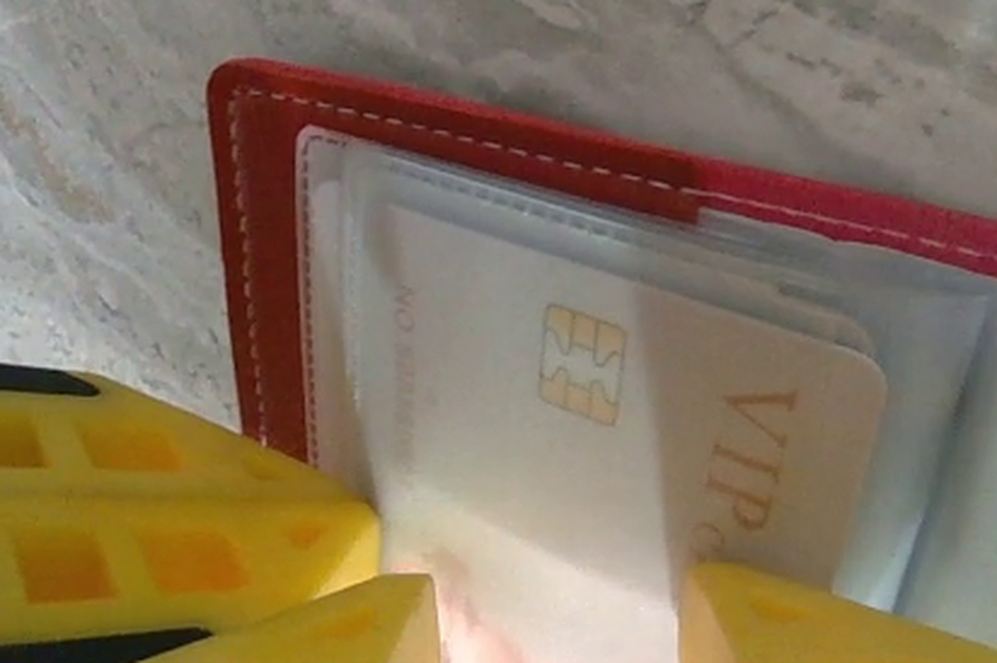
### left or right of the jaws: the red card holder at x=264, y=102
For the red card holder at x=264, y=102, it's left.

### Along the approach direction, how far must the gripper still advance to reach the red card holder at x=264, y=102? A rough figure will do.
Something like 4 cm.

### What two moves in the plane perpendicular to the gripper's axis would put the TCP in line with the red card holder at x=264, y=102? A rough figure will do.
Go 3 cm left and 4 cm up.

